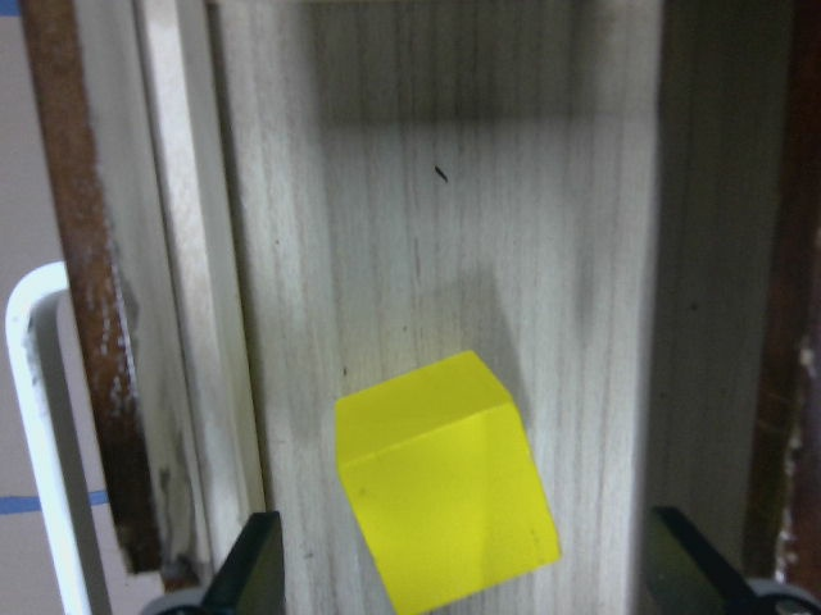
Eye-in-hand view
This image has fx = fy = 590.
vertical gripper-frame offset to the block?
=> 0.013 meters up
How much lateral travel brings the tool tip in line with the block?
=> 0.005 meters to the left
